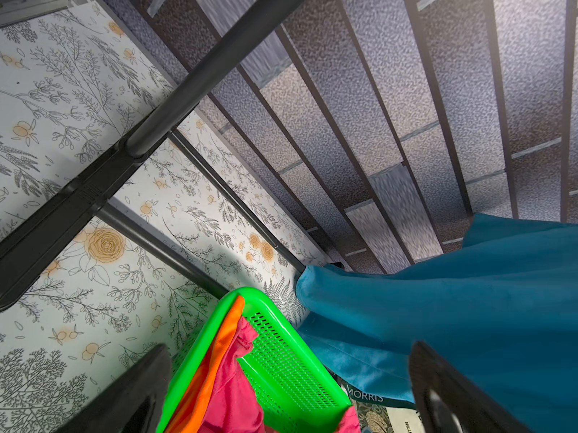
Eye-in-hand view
Query: Depth-wise, the spot at pixel (501,391) or the spot at pixel (561,20): which comes first?
Result: spot at pixel (501,391)
Query: Depth reading at the spot at pixel (496,130), in millimetres? Digits only.
Result: 455
Query: Could you estimate how far the spot at pixel (357,284) is from the camera, in millimetres? Digits only.
Result: 484
Query: How far from the camera would you say the spot at pixel (378,23) is, in millimetres? Digits only.
Result: 369
Query: Estimate how far from the lens the spot at pixel (542,110) is. [millimetres] Digits only.
Result: 421
Query: What distance is the spot at pixel (537,255) from the camera at, in millimetres? Digits only.
Result: 418
Query: How far would I have to move to get from the spot at pixel (537,255) to the spot at pixel (378,23) in a straight line, in millimetres? Digits only.
Result: 445
Query: Could you work out the distance between the spot at pixel (357,284) and the spot at pixel (561,20), in millimetres? Digits only.
Result: 473
